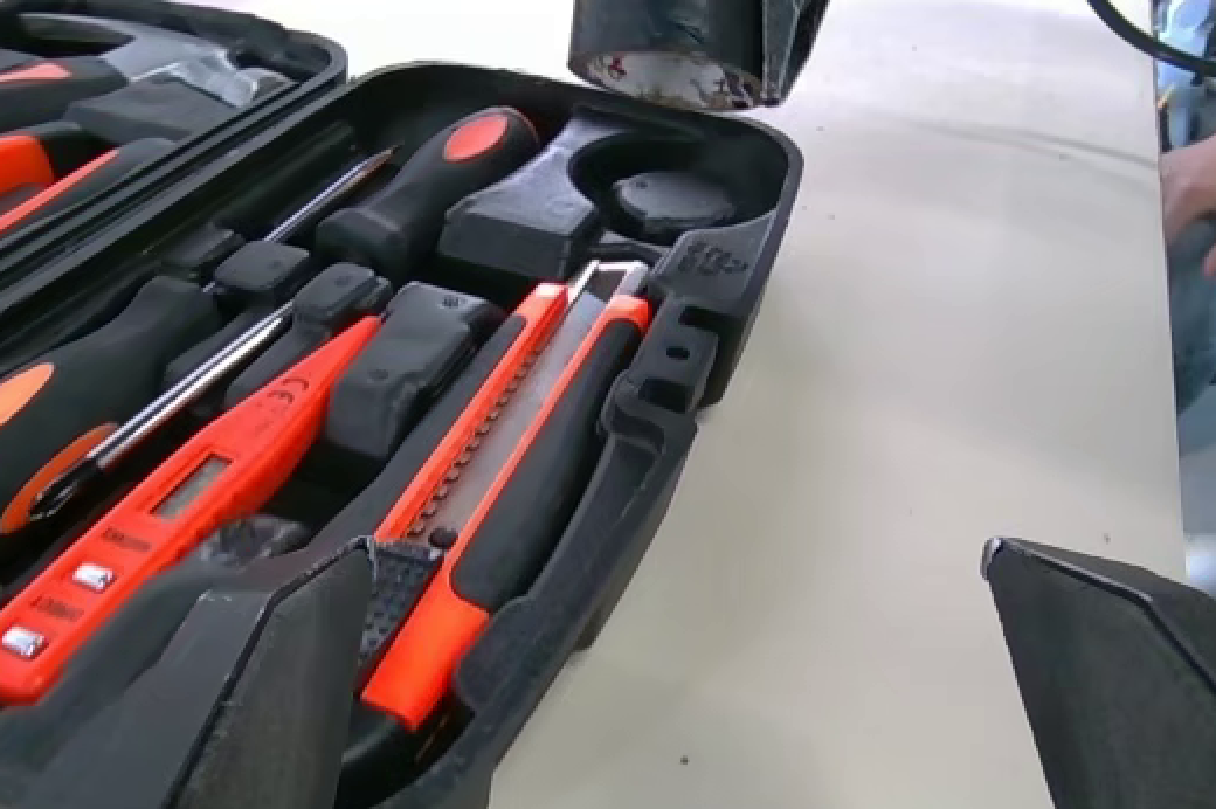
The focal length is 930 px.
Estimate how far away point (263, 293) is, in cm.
20.7
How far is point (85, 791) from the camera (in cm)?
5.9
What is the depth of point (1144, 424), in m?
0.22
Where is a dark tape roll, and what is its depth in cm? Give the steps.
Location: (665, 33)
Opposite edges: (574, 27), (758, 41)
Span in pixels = sqrt((758 - 574)^2 + (41 - 27)^2) = 185 px
Actual span ≈ 4.6 cm
Depth = focal length * actual span / span in pixels = 930 * 4.6 / 185 = 23.1 cm
